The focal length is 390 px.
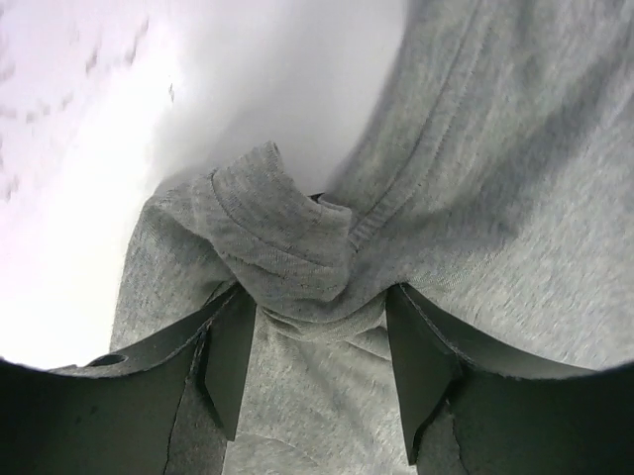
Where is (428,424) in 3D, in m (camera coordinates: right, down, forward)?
(0.025, 0.043, 0.089)

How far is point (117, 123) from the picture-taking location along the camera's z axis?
0.12 m

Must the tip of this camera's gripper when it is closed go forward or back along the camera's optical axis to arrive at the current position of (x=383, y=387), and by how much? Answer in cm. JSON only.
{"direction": "forward", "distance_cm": 2.3}

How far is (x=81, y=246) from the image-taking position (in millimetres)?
132

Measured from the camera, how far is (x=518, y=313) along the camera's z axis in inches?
6.62

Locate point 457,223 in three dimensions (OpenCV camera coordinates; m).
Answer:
(0.051, -0.006, 0.147)

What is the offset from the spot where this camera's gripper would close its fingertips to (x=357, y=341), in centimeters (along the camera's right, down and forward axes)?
(1.6, 2.3, 0.9)

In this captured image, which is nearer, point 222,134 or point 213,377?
point 213,377

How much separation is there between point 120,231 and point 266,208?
5.3 centimetres

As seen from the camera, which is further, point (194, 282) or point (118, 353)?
point (194, 282)

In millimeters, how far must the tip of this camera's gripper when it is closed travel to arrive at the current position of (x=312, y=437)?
80

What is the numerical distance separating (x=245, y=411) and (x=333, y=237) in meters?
0.09

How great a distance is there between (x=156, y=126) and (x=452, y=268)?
0.12 metres

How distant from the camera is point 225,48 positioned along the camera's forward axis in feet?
0.39

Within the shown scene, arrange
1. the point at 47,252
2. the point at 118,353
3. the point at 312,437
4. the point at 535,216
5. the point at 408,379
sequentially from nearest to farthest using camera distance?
the point at 118,353, the point at 408,379, the point at 47,252, the point at 535,216, the point at 312,437

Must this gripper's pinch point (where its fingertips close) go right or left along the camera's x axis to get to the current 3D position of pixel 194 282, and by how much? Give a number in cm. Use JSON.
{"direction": "left", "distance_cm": 4.4}

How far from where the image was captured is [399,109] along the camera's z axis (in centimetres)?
13.4

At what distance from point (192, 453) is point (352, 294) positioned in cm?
7.7

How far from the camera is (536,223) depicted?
0.15 metres

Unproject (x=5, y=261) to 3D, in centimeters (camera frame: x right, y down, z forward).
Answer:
(-10.6, 0.7, 12.8)

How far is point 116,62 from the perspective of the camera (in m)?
0.11

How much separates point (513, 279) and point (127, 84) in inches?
6.25

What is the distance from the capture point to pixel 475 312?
16.2 cm

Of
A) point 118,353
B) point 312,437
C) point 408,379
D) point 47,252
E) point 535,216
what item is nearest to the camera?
point 118,353

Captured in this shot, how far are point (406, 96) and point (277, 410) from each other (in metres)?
0.14

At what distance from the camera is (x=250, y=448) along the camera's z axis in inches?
6.98

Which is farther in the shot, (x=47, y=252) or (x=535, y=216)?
(x=535, y=216)
